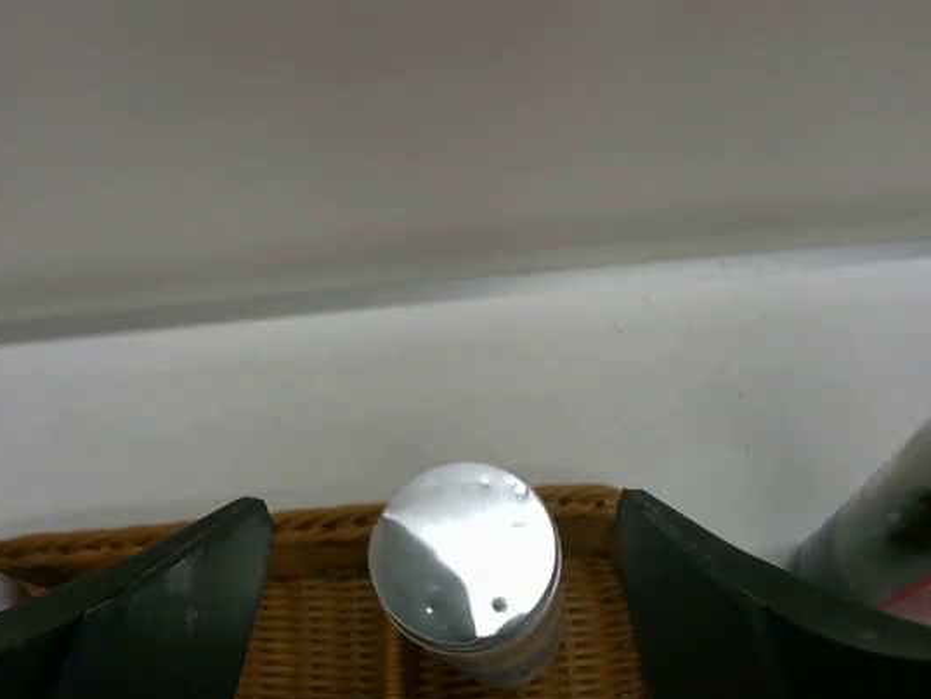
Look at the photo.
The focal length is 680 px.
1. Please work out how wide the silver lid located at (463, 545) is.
around 56 millimetres
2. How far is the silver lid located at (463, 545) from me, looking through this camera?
around 205 millimetres
